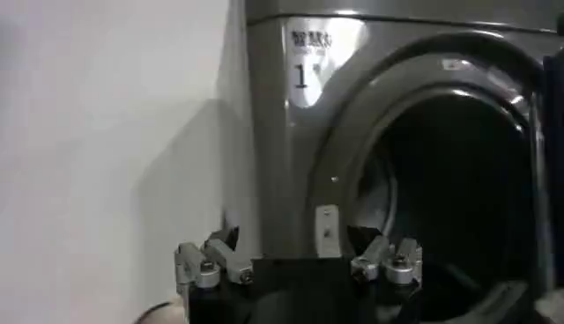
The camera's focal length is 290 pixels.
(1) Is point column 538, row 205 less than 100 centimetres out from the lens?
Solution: Yep
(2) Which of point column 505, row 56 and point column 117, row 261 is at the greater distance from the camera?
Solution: Point column 117, row 261
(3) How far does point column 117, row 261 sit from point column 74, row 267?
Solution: 11.1 centimetres
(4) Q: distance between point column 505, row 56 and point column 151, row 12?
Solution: 96.1 centimetres
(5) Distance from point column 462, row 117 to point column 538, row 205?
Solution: 20.5 centimetres
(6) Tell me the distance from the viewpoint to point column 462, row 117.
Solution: 49.7 centimetres
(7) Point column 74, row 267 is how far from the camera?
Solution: 82.8 centimetres
